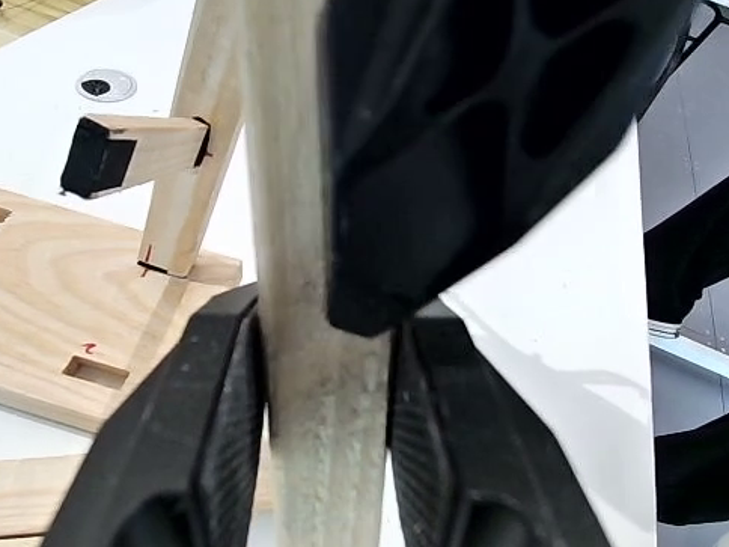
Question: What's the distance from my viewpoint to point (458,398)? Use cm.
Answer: Its depth is about 6.3 centimetres.

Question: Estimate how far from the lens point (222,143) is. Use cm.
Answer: 24.9 centimetres.

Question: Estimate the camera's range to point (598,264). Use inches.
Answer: Its depth is about 18.1 inches.

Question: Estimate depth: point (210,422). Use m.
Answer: About 0.058 metres.

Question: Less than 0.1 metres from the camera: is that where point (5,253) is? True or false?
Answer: False.

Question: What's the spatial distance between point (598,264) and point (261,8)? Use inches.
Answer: It comes to 18.3 inches.

